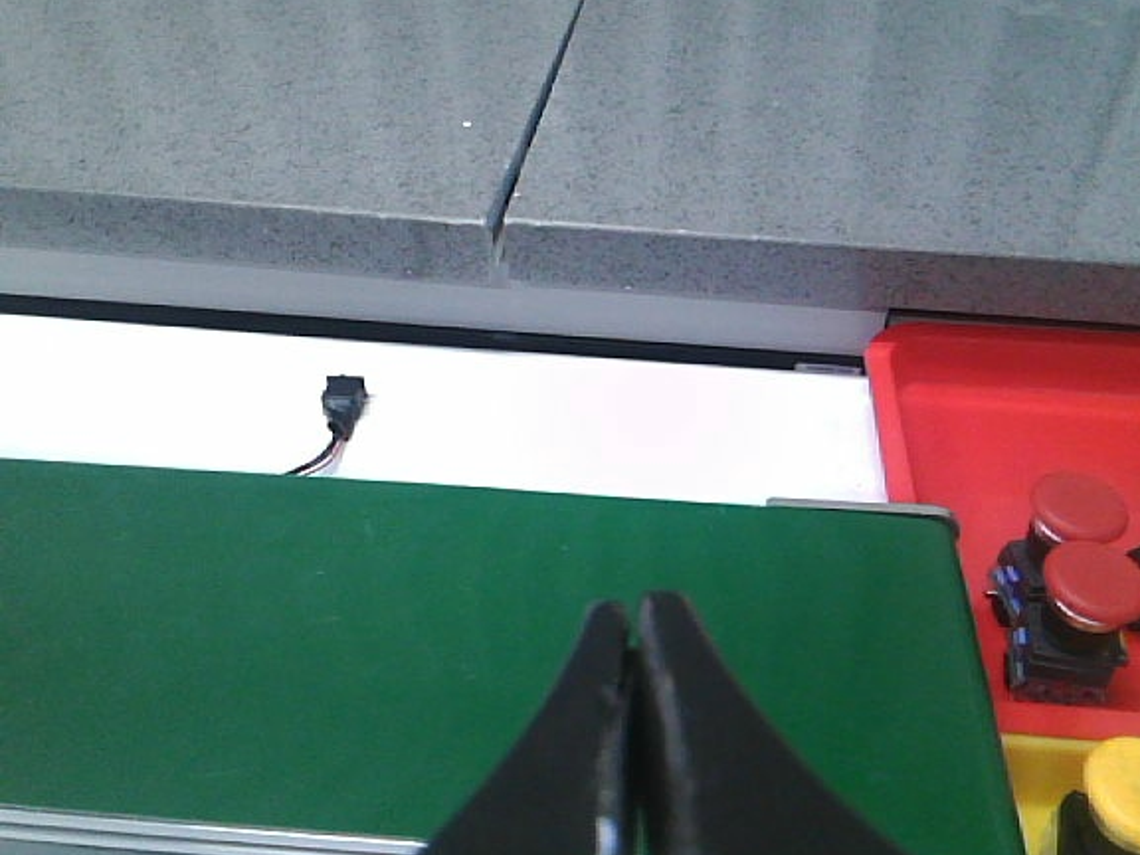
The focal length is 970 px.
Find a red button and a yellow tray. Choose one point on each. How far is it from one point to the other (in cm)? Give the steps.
Red button: at (1097, 588), depth: about 36.6 cm
Yellow tray: at (1044, 766), depth: about 37.4 cm
Offset across the image: about 7.1 cm
Depth offset = 37.4 - 36.6 = 0.8 cm
Distance = sqrt(offset across the image^2 + depth offset^2) = sqrt(7.1^2 + 0.8^2) = 7.1 cm
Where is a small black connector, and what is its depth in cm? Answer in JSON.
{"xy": [345, 396], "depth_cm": 53.6}
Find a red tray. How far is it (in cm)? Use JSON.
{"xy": [986, 410], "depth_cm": 55.4}
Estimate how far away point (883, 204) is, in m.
0.539
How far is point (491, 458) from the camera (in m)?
0.522
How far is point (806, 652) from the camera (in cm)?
35.5
